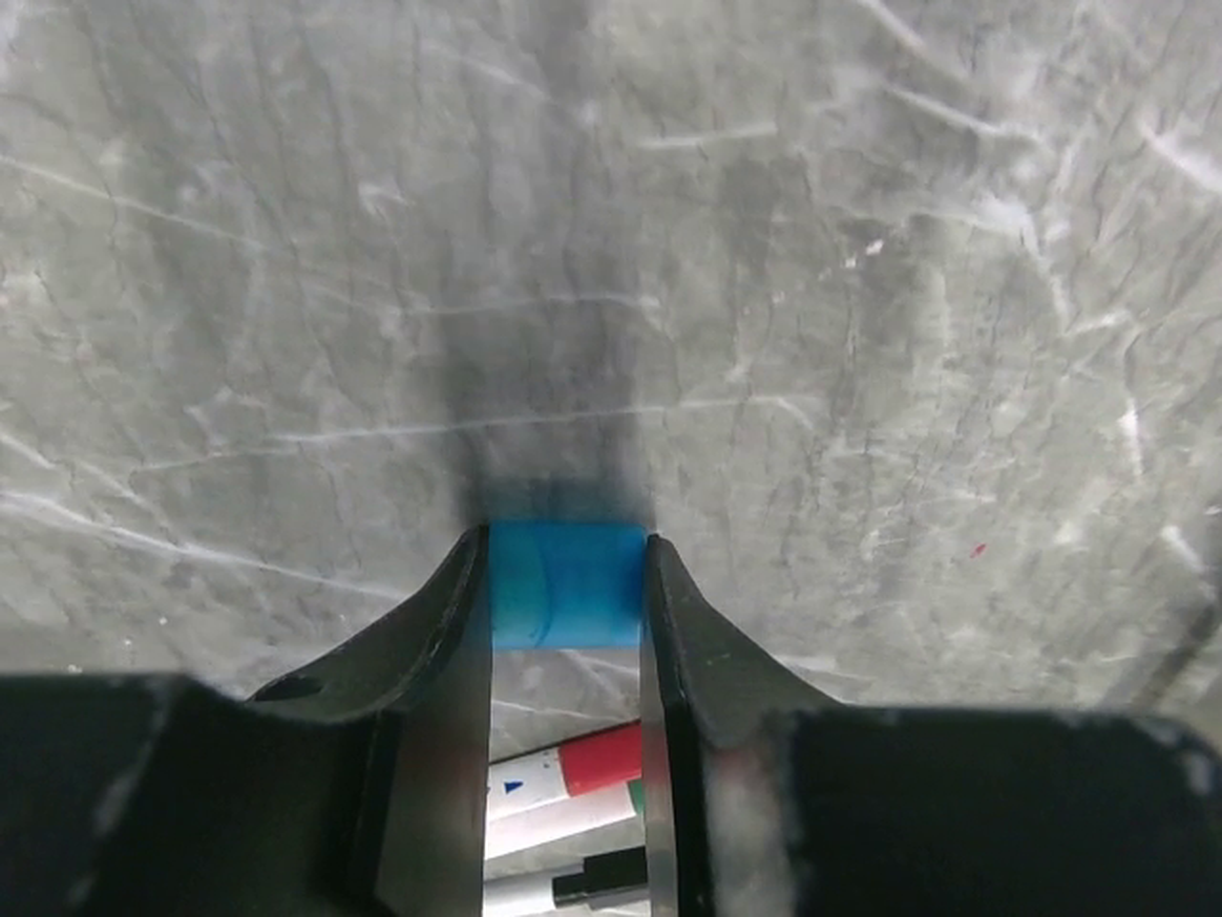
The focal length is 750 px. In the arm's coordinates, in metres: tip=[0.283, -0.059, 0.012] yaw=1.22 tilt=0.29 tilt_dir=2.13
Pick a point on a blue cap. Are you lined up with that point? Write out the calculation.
Blue cap: at (564, 587)
Spot straight below the gripper: (578, 552)
Offset right in the image ≈ -0.004 m
Offset up in the image ≈ 0.000 m
Image right, in the arm's axes = (cos(yaw), sin(yaw)) = (cos(1.22), sin(1.22)) = (0.344, 0.939)
Image up, in the arm's axes = (-sin(yaw), cos(yaw)) = (-0.939, 0.344)
Move = offset right · image right + offset up · image up = -0.004 · (0.344, 0.939) + 0.000 · (-0.939, 0.344) = (-0.001, -0.004) m
Goal = tip + move = (0.283, -0.059) + (-0.001, -0.004) = (0.282, -0.063) m
Distance to move = √((-0.001)² + (-0.004)²) = 0.004 m
Lined up (within 0.02 m)? 0.004 < 0.02, so yes
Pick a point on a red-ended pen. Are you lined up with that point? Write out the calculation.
Red-ended pen: at (573, 765)
Spot straight below the gripper: (578, 552)
Offset right in the image ≈ -0.003 m
Offset up in the image ≈ -0.074 m
Image right, in the arm's axes = (cos(yaw), sin(yaw)) = (cos(1.22), sin(1.22)) = (0.344, 0.939)
Image up, in the arm's axes = (-sin(yaw), cos(yaw)) = (-0.939, 0.344)
Move = offset right · image right + offset up · image up = -0.003 · (0.344, 0.939) + (-0.074) · (-0.939, 0.344) = (0.068, -0.028) m
Goal = tip + move = (0.283, -0.059) + (0.068, -0.028) = (0.351, -0.087) m
Distance to move = √(0.068² + (-0.028)²) = 0.074 m
Lined up (within 0.02 m)? 0.074 ≥ 0.02, so no
